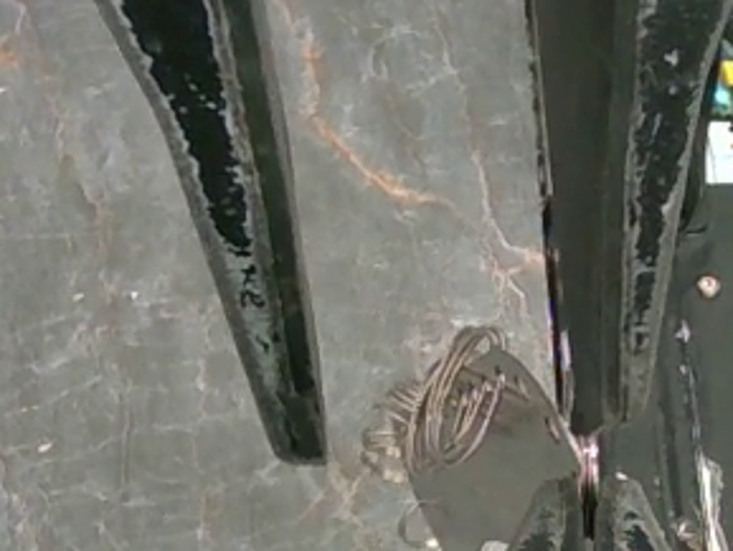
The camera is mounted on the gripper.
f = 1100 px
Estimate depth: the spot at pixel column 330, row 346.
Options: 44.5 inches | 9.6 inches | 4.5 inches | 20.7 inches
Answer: 20.7 inches
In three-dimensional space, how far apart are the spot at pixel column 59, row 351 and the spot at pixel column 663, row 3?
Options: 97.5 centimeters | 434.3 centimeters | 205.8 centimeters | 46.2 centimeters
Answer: 46.2 centimeters
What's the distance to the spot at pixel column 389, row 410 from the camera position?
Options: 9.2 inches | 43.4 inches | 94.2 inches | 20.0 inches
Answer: 20.0 inches
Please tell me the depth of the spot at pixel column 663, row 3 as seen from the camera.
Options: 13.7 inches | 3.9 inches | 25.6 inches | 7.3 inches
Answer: 3.9 inches
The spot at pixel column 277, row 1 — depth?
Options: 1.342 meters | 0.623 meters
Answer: 0.623 meters
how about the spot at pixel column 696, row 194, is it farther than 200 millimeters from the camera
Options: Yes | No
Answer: Yes
